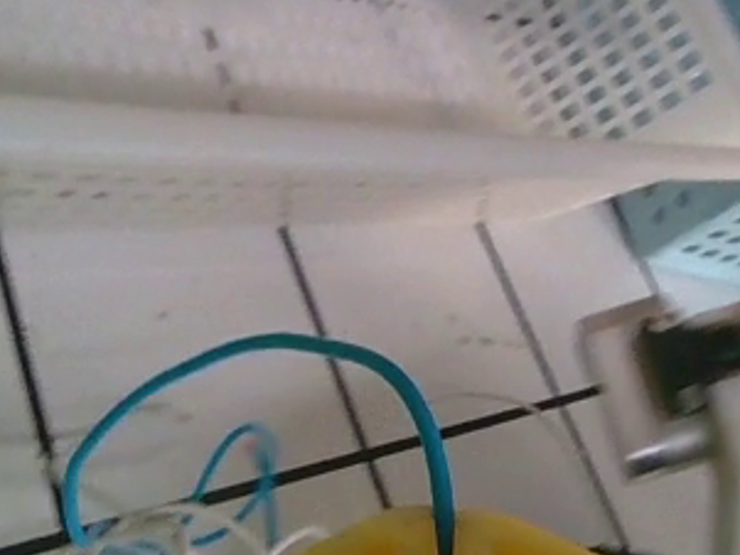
50 centimetres: is point (706, 97) farther than that from the camera? (Y/N) Answer: N
What distance is point (630, 531) from the camera at? I need it in centimeters. A rough figure will do. Write numbers in words. Answer: thirty-seven centimetres
What distance is point (463, 23) from the camera at? I need it in centimeters. A rough figure will do. Write numbers in words. Answer: forty-six centimetres
Using depth, how far is point (706, 97) from point (43, 57)? I need it in centimeters. A rough figure will do. Write numbers in words. Answer: twenty-five centimetres
Find the distance between point (593, 300) and the camera. I need it in centimeters. A rough figure will do. Write numbers in words. Answer: forty-three centimetres
I'd like the distance from the camera to point (43, 57). I need it in centimeters. A rough figure will do. Write numbers in words. Answer: thirty-two centimetres
